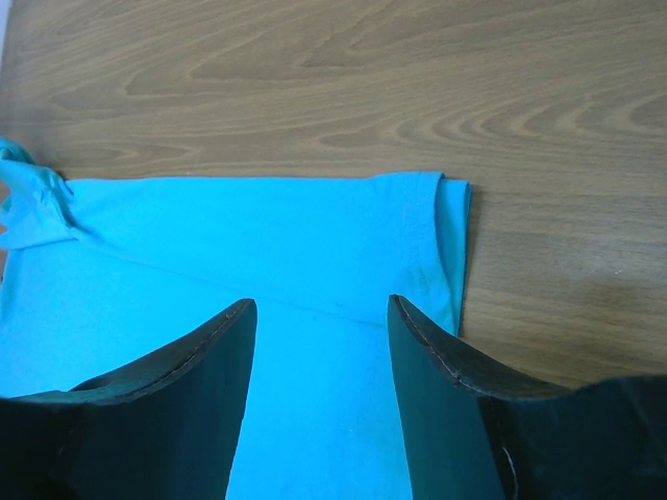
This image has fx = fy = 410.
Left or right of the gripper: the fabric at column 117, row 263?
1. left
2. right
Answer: 1. left
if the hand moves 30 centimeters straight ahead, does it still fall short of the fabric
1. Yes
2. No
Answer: 2. No
